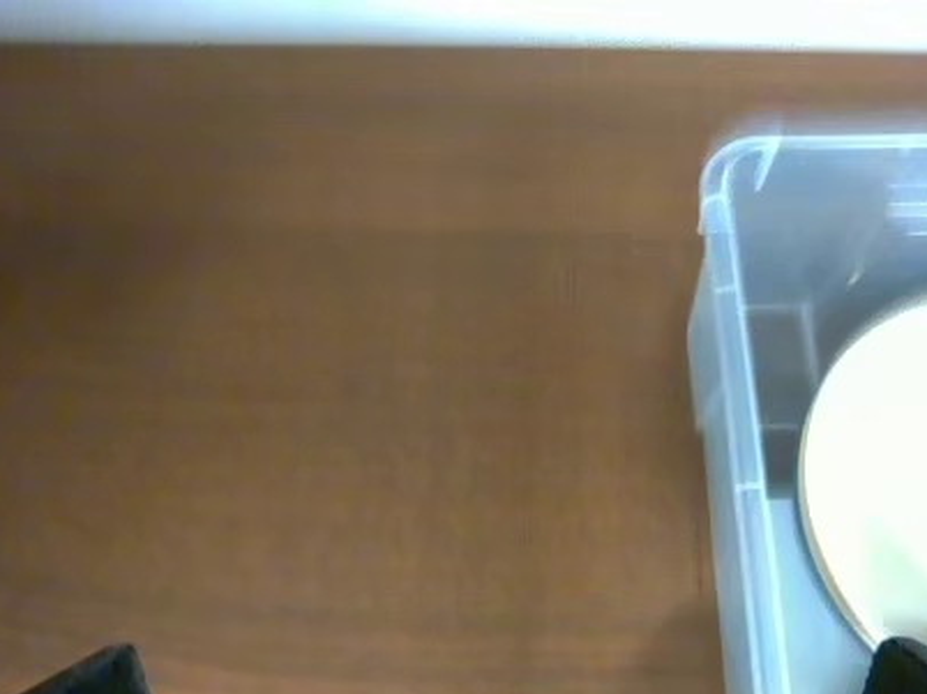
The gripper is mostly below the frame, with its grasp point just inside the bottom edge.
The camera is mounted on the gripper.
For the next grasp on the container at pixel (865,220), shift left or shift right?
right
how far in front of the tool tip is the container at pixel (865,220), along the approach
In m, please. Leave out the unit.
0.303
